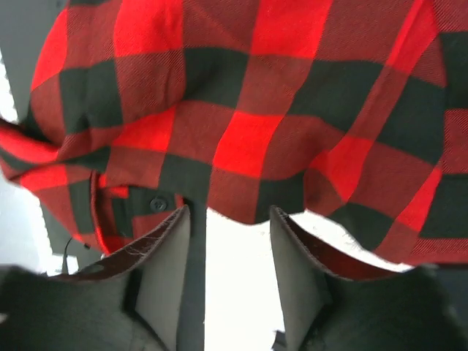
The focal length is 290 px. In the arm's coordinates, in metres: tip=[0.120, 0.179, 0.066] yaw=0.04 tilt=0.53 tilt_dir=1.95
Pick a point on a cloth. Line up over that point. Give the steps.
Cloth: pixel (322, 106)
Going straight down, the gripper lands at: (236, 197)
Offset right in the image ≈ 0.044 m
Offset up in the image ≈ 0.054 m
Image right, in the arm's axes = (cos(yaw), sin(yaw)) = (cos(0.04), sin(0.04)) = (0.999, 0.040)
Image up, in the arm's axes = (-sin(yaw), cos(yaw)) = (-0.040, 0.999)
Move = offset right · image right + offset up · image up = 0.044 · (0.999, 0.040) + 0.054 · (-0.040, 0.999) = (0.042, 0.056) m
Goal = tip + move = (0.120, 0.179) + (0.042, 0.056) = (0.162, 0.235) m
Distance to move = √(0.042² + 0.056²) = 0.070 m
Lined up before moving (within 0.02 m)? 0.070 ≥ 0.02, so no
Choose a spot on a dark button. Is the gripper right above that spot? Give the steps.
Dark button: pixel (158, 204)
Going straight down, the gripper lands at: (236, 197)
Offset right in the image ≈ -0.066 m
Offset up in the image ≈ -0.025 m
Image right, in the arm's axes = (cos(yaw), sin(yaw)) = (cos(0.04), sin(0.04)) = (0.999, 0.040)
Image up, in the arm's axes = (-sin(yaw), cos(yaw)) = (-0.040, 0.999)
Move = offset right · image right + offset up · image up = -0.066 · (0.999, 0.040) + (-0.025) · (-0.040, 0.999) = (-0.065, -0.028) m
Goal = tip + move = (0.120, 0.179) + (-0.065, -0.028) = (0.055, 0.151) m
Distance to move = √((-0.065)² + (-0.028)²) = 0.071 m
Lined up (within 0.02 m)? 0.071 ≥ 0.02, so no
